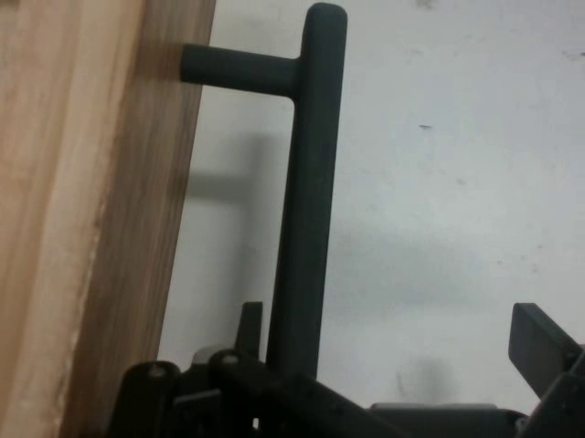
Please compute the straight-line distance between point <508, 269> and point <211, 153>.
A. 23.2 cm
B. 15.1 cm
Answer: B
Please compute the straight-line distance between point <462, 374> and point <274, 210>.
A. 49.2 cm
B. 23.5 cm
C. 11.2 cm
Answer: C
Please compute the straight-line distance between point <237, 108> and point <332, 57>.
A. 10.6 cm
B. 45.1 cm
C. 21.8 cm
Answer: A
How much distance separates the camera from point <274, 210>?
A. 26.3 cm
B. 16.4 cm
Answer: A
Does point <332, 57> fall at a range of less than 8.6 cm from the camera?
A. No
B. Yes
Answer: A
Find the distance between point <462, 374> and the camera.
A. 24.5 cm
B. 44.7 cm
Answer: A
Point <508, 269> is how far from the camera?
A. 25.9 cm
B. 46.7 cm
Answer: A
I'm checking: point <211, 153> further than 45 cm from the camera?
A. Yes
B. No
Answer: B
